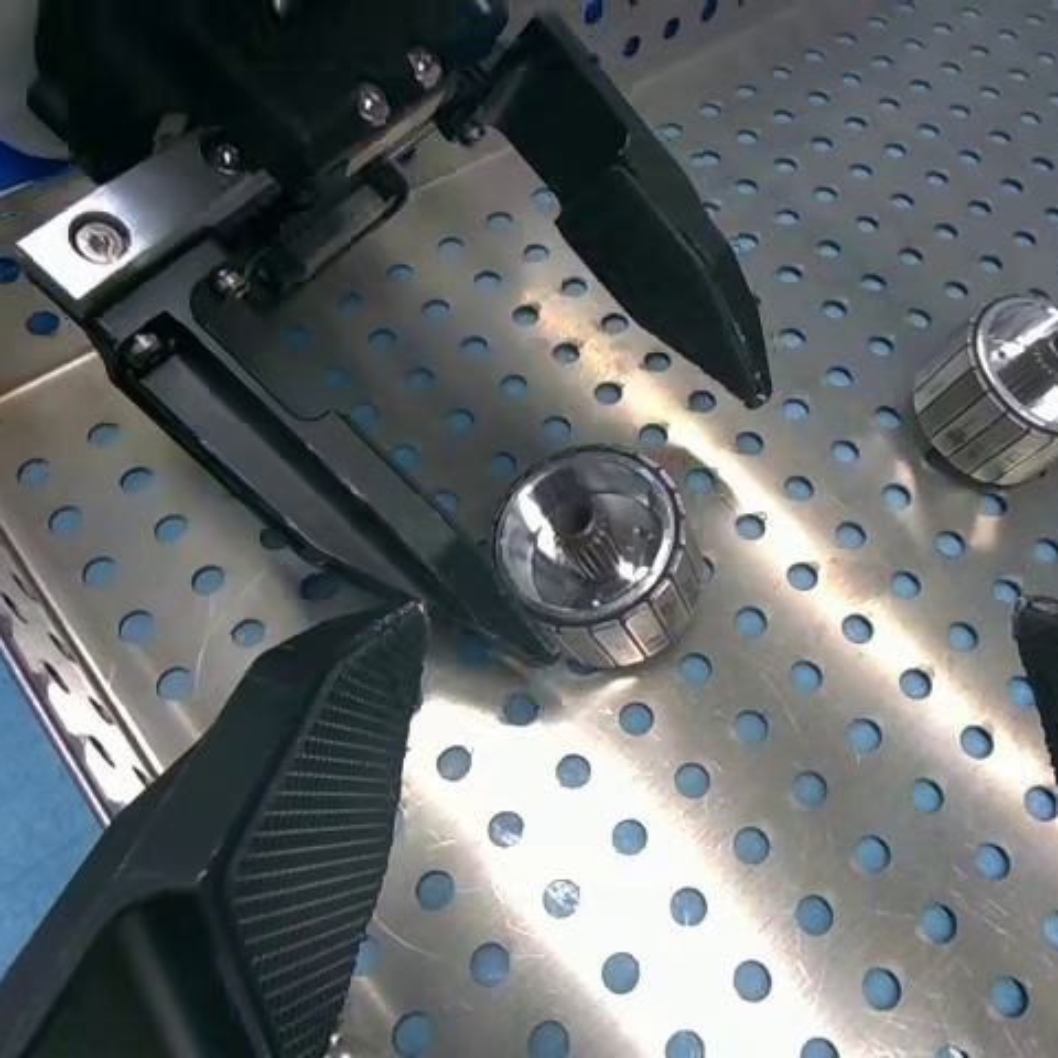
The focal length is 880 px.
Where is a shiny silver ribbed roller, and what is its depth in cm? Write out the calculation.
Pixel: (596, 549)
Edge pixels: (551, 460), (648, 655)
Apparent size = √((648 - 551)² + (655 - 460)²) = 218 px
Actual size ≈ 4.2 cm
Distance from the camera = focal length · actual size / apparent size = 880 · 4.2 / 218 = 17.0 cm
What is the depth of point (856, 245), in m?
0.240
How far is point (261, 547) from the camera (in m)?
0.180
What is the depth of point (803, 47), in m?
0.280
